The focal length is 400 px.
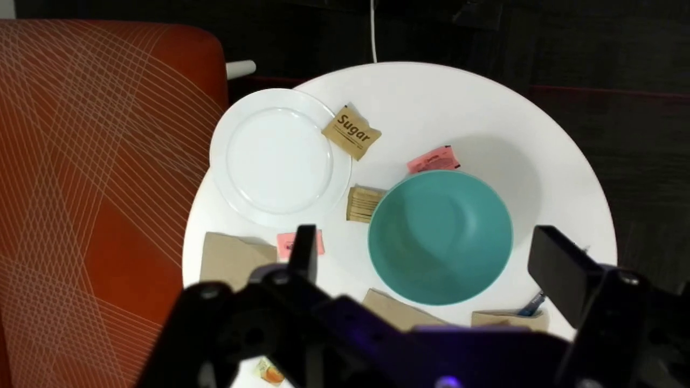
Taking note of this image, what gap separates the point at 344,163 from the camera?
0.520 metres

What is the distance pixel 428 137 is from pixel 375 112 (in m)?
0.077

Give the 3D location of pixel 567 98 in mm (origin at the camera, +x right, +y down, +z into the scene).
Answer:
(675, -300, 1217)

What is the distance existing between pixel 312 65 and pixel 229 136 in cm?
77.8

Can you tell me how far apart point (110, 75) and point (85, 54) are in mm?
63

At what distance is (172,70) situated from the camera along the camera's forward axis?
2.588ft

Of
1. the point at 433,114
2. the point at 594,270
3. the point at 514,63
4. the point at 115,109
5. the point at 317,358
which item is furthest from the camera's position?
the point at 514,63

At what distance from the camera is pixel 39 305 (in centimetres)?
90.0

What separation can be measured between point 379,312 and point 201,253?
26.5cm

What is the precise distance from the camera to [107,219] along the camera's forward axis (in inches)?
33.29

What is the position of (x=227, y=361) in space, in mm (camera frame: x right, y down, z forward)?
(-33, 46, 109)

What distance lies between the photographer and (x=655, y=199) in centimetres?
127.7

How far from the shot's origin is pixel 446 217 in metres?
0.529

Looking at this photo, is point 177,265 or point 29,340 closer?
point 177,265

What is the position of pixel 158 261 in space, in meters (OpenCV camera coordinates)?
(-0.414, 0.144, 0.865)

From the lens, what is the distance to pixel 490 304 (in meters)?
0.553

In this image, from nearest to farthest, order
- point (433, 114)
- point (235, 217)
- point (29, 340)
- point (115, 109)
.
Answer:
point (433, 114), point (235, 217), point (115, 109), point (29, 340)

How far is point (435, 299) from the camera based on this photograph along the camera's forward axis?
0.492m

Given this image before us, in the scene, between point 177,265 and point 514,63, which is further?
point 514,63

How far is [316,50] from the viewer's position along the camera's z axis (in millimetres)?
1214

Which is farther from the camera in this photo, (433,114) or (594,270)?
(433,114)

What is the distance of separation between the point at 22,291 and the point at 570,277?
1127mm

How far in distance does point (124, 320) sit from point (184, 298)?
3.129 ft
